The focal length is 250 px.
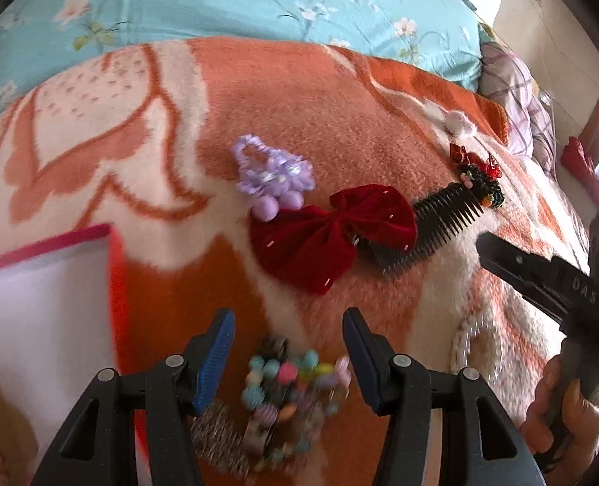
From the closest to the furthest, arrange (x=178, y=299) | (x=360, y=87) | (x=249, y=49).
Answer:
(x=178, y=299) → (x=249, y=49) → (x=360, y=87)

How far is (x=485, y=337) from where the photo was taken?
146mm

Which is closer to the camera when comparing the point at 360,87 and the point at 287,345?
the point at 287,345

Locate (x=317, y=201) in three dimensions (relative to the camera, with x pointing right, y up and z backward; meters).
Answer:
(0.015, 0.035, -0.209)

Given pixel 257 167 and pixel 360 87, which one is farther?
pixel 360 87

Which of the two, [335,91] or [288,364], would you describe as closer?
[288,364]

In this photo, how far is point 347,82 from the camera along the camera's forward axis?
1.030ft

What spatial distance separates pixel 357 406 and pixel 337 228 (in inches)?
4.77

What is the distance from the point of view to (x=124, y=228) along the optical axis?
0.166 metres

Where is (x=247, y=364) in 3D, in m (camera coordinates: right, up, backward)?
(-0.034, -0.080, -0.146)

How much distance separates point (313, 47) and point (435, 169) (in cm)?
26.2

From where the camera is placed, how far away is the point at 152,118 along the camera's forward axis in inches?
8.53

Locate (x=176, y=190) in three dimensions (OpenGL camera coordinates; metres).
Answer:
(-0.111, 0.048, -0.200)

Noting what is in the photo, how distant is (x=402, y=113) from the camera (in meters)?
0.296

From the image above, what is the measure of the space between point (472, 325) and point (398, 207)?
0.364ft

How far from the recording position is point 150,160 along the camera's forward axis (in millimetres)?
202

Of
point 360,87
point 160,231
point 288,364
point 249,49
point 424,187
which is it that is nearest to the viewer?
point 288,364

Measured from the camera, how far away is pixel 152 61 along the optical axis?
206 mm

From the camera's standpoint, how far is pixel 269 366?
134 mm

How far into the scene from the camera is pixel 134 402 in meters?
0.056

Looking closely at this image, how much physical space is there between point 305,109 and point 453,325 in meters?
0.266

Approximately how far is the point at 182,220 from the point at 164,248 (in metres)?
0.029

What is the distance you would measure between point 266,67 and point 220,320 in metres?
0.322
